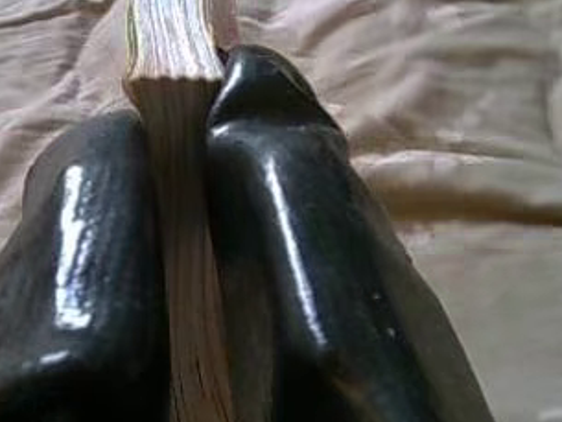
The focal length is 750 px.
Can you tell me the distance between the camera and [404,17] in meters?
0.480

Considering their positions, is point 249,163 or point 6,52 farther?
point 6,52

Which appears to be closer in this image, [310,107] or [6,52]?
[310,107]

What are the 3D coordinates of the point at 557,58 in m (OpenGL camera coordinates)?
(0.153, 0.086, -0.440)

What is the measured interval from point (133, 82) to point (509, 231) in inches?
12.34

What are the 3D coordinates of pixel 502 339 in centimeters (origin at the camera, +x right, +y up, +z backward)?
(9.4, -5.6, -33.4)

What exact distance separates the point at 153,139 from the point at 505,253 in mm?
305

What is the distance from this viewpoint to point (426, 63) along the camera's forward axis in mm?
449

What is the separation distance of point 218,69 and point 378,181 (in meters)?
0.316

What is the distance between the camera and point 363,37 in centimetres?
47.4

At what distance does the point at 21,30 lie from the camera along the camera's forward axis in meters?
0.552

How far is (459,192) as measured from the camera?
1.265 ft

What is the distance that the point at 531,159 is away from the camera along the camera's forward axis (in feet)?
1.292

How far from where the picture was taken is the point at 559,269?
1.153ft

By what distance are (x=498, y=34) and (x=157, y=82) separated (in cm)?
41.2

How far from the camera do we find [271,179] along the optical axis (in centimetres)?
7.1

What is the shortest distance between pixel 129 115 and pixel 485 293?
29.7 cm

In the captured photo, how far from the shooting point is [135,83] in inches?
3.23

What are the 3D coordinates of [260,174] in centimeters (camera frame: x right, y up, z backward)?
(-0.2, 0.4, -7.2)

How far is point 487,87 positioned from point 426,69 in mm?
36
